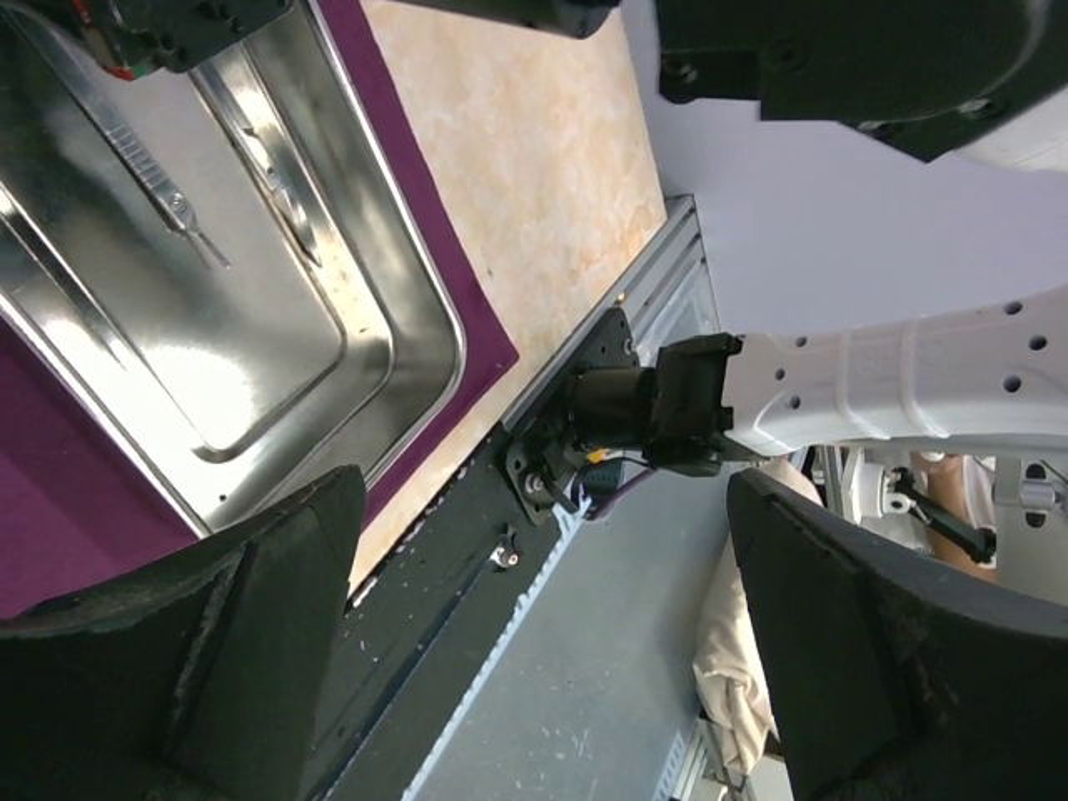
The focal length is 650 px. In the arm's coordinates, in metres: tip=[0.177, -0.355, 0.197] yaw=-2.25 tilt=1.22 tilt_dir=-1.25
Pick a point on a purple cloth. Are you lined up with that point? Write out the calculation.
Purple cloth: pixel (84, 518)
Where the gripper would land, going straight down: (171, 462)
Gap right in the picture ≈ -0.030 m
Gap up in the picture ≈ -0.019 m
Picture right, in the arm's axes = (cos(yaw), sin(yaw)) = (cos(-2.25), sin(-2.25)) = (-0.628, -0.778)
Picture up, in the arm's axes = (-sin(yaw), cos(yaw)) = (0.778, -0.628)
Move = gap right × picture right + gap up × picture up = -0.030 × (-0.628, -0.778) + (-0.019) × (0.778, -0.628) = (0.004, 0.035) m
New position = tip + move = (0.177, -0.355) + (0.004, 0.035) = (0.181, -0.320) m
Distance to move = √(0.004² + 0.035²) = 0.035 m
Lined up (within 0.02 m)? 0.035 ≥ 0.02, so no
